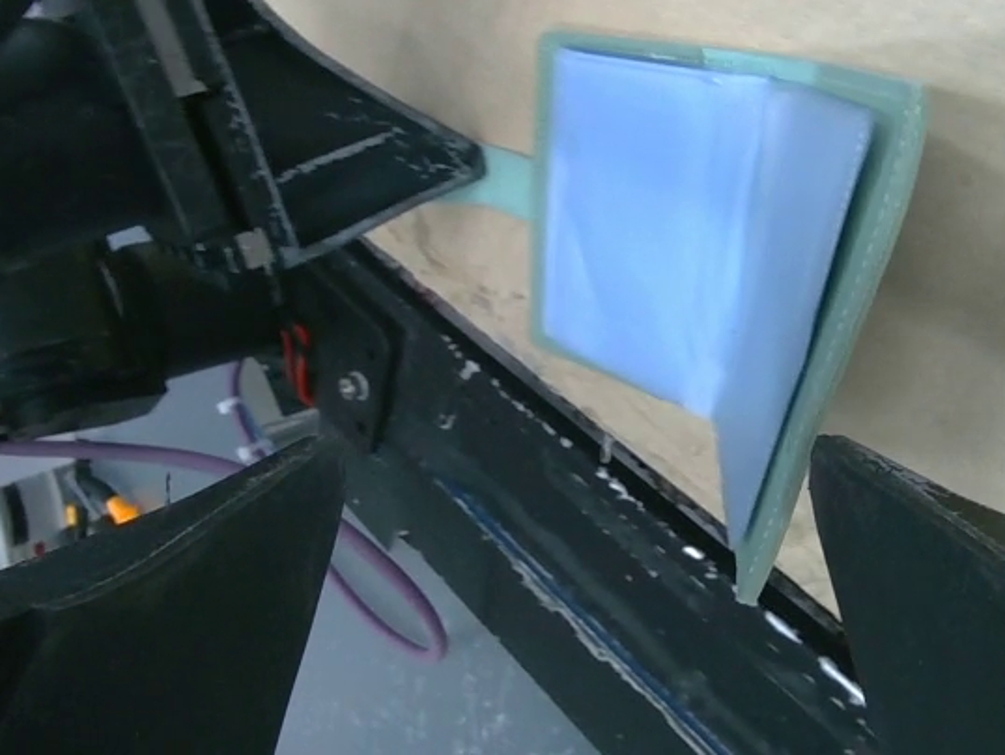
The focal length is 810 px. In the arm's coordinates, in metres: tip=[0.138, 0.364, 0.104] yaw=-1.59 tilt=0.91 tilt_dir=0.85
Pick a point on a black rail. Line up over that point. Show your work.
Black rail: at (598, 587)
Going straight down, the gripper lands at: (819, 351)
Offset right in the picture: about -0.078 m
Offset up in the picture: about -0.109 m
Picture right, in the arm's axes = (cos(yaw), sin(yaw)) = (cos(-1.59), sin(-1.59)) = (-0.019, -1.000)
Picture up, in the arm's axes = (-sin(yaw), cos(yaw)) = (1.000, -0.019)
Move = offset right * picture right + offset up * picture up = -0.078 * (-0.019, -1.000) + (-0.109) * (1.000, -0.019) = (-0.108, 0.080) m
Target = tip + move = (0.138, 0.364) + (-0.108, 0.080) = (0.030, 0.444) m
Length of the move = sqrt((-0.108)^2 + 0.080^2) = 0.134 m
Lined up before the move (within 0.02 m)? 0.134 >= 0.02, so no
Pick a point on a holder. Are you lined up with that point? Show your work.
Holder: at (692, 213)
Going straight down, the gripper lands at: (819, 351)
Offset right in the picture: about -0.037 m
Offset up in the picture: about 0.032 m
Picture right, in the arm's axes = (cos(yaw), sin(yaw)) = (cos(-1.59), sin(-1.59)) = (-0.019, -1.000)
Picture up, in the arm's axes = (-sin(yaw), cos(yaw)) = (1.000, -0.019)
Move = offset right * picture right + offset up * picture up = -0.037 * (-0.019, -1.000) + 0.032 * (1.000, -0.019) = (0.033, 0.036) m
Target = tip + move = (0.138, 0.364) + (0.033, 0.036) = (0.171, 0.400) m
Length of the move = sqrt(0.033^2 + 0.036^2) = 0.049 m
Lined up (within 0.02 m)? 0.049 >= 0.02, so no
